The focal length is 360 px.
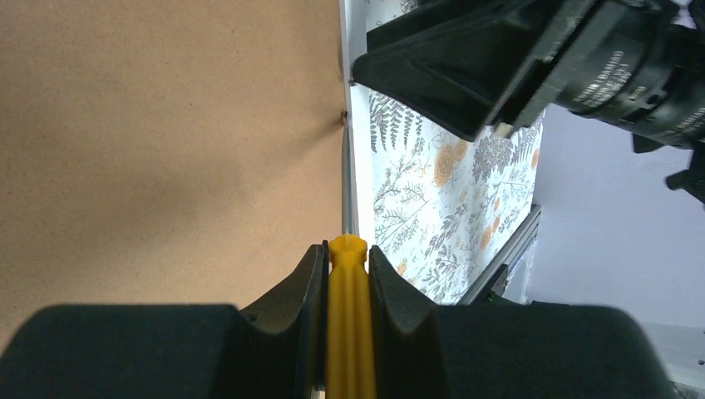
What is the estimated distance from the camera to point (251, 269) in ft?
0.719

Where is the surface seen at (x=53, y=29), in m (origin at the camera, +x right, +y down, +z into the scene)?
(-0.105, -0.061, 0.124)

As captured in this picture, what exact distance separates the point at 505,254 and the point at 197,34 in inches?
24.79

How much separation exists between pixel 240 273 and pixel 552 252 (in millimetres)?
812

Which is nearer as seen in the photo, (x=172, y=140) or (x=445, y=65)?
(x=172, y=140)

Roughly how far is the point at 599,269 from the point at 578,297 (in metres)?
0.097

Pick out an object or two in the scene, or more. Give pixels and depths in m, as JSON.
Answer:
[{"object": "screwdriver", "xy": [347, 332], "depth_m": 0.100}]

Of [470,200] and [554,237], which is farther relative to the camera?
[554,237]

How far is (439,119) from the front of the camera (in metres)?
0.201

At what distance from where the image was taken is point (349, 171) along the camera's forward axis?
0.242 m

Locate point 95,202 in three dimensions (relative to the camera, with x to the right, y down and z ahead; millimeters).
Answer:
(-108, 0, 147)

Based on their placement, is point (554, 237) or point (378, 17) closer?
point (378, 17)

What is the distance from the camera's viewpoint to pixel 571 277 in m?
0.822

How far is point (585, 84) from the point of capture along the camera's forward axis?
18.1 centimetres

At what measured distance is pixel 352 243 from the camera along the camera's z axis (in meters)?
0.140

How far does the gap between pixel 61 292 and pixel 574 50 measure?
24.6 centimetres

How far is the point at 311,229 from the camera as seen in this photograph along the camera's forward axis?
0.823 feet

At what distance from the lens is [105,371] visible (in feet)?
0.100
